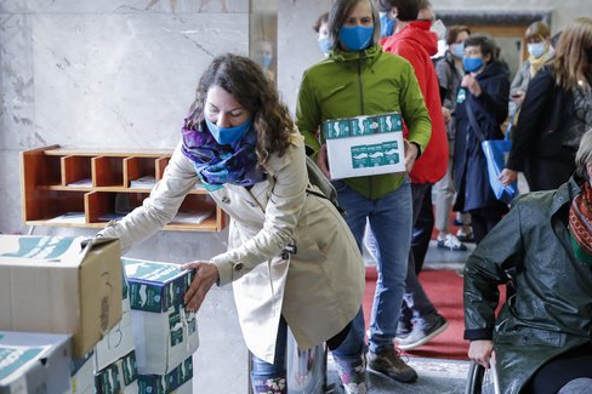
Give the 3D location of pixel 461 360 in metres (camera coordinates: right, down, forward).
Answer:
(0.78, 0.77, 3.78)

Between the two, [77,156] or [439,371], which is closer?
[77,156]

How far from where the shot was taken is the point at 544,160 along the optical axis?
12.4 feet

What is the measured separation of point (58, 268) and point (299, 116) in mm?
1688

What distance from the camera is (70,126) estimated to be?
3067 millimetres

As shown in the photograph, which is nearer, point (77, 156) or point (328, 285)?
point (328, 285)

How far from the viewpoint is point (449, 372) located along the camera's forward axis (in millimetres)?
3587

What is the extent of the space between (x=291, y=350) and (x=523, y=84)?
14.5ft

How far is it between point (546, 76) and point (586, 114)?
25 centimetres

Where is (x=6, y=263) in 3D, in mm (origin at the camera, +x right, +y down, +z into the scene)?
(-569, 131, 1595)

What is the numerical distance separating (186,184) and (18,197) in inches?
41.4

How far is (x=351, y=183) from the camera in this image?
10.3 ft

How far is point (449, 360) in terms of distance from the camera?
376cm

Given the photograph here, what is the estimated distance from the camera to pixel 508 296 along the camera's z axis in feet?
7.82

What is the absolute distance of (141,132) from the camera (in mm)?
3052

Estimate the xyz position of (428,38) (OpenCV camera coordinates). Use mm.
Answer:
(589, -704, 3597)

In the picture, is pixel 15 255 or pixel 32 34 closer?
pixel 15 255

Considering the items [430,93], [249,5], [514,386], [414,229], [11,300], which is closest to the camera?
[11,300]

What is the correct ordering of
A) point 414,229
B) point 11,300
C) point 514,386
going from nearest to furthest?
point 11,300
point 514,386
point 414,229

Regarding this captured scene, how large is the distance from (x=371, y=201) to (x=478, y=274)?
928 millimetres

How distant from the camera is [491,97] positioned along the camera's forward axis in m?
4.88

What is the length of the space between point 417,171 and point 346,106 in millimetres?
779

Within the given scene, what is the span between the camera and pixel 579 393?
6.57ft
